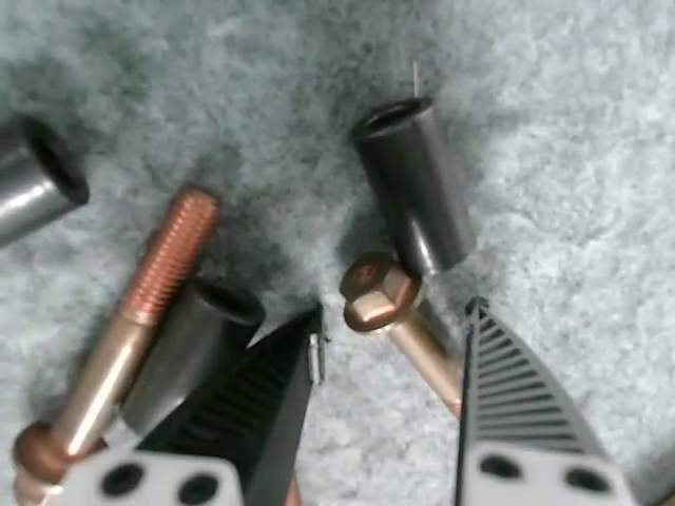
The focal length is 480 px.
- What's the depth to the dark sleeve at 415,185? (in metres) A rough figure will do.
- 0.10 m, roughly.
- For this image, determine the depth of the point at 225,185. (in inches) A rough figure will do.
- Approximately 4 in.
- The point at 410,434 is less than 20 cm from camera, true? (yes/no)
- Yes.
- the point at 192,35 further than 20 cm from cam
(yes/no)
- No.
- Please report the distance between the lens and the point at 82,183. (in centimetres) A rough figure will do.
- Roughly 9 cm from the viewpoint.
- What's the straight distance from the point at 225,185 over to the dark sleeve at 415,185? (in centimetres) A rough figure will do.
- Around 4 cm.
